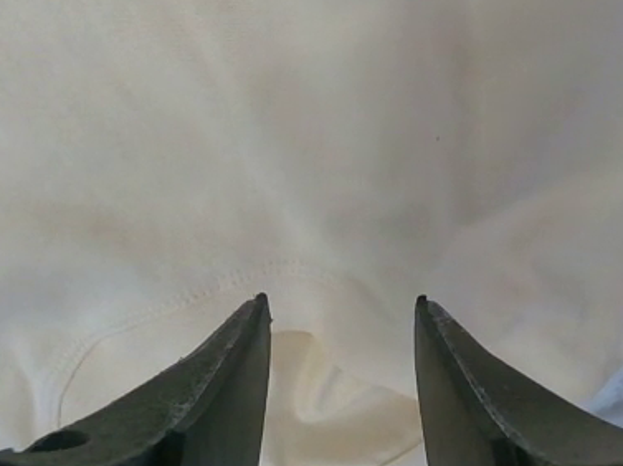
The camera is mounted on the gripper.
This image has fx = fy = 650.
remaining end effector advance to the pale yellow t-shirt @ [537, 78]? 51mm along the approach axis.
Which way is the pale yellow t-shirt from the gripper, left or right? I'd say right.
